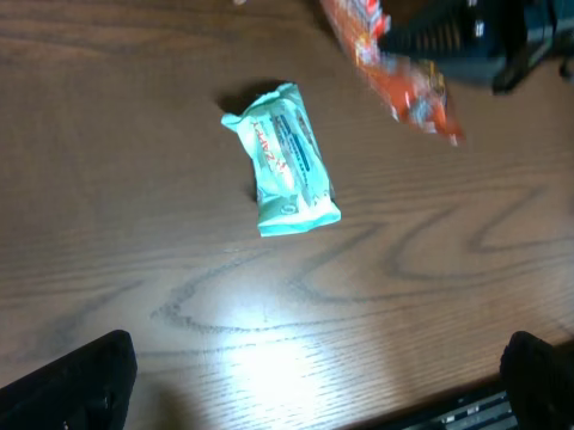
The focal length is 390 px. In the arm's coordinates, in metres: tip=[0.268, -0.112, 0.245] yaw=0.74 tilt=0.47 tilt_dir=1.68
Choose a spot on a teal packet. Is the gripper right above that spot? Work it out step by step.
Teal packet: at (272, 127)
Where the gripper would land: (232, 230)
Gap right in the picture ~ 0.027 m
Gap up in the picture ~ 0.085 m
Picture right, in the arm's axes = (cos(yaw), sin(yaw)) = (cos(0.74), sin(0.74)) = (0.738, 0.674)
Picture up, in the arm's axes = (-sin(yaw), cos(yaw)) = (-0.674, 0.738)
Move = gap right * picture right + gap up * picture up = 0.027 * (0.738, 0.674) + 0.085 * (-0.674, 0.738) = (-0.037, 0.081) m
Target = tip + move = (0.268, -0.112) + (-0.037, 0.081) = (0.231, -0.031) m
Length of the move = sqrt((-0.037)**2 + 0.081**2) = 0.089 m
Lined up (within 0.02 m)? 0.089 >= 0.02, so no
